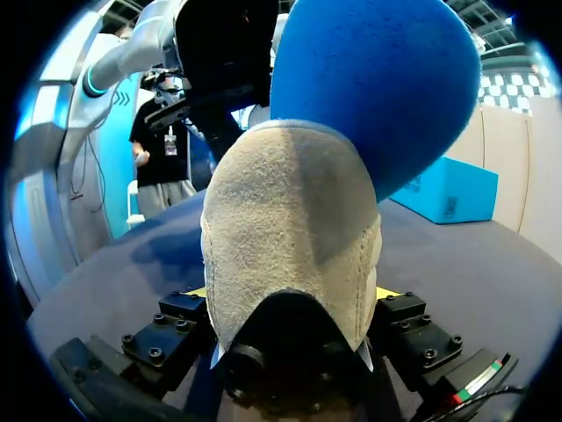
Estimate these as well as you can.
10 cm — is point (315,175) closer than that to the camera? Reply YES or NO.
YES

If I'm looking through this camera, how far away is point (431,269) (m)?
About 0.168 m.

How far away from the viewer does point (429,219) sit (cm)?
I'd estimate 32.3 cm.

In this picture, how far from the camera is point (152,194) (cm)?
83.0 cm, roughly.

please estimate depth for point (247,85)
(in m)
Roughly 0.101 m.

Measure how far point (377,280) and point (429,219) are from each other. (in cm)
Approximately 27.1 cm.

